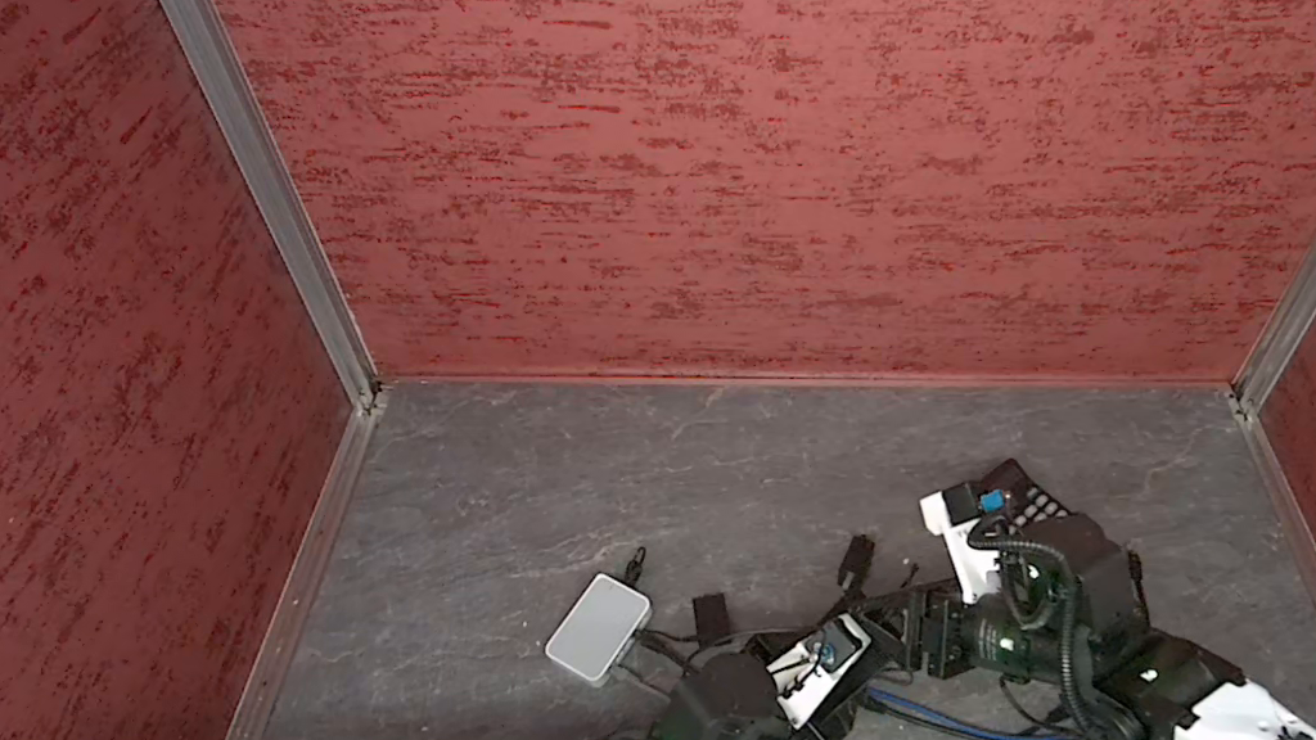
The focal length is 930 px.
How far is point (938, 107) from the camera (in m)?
0.964
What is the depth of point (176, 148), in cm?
88.7
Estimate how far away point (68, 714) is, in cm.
74.8
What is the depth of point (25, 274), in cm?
70.6
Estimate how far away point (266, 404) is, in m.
1.049
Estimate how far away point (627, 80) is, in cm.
94.2
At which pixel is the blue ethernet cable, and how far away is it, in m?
(906, 705), 0.947 m
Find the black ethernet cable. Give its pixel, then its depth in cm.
(652, 636), 98.0 cm
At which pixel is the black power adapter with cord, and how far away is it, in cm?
(710, 612), 100.7 cm
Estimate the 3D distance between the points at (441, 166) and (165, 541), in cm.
47.6
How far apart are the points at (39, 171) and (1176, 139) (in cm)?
104.8
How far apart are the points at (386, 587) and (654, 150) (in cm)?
56.6
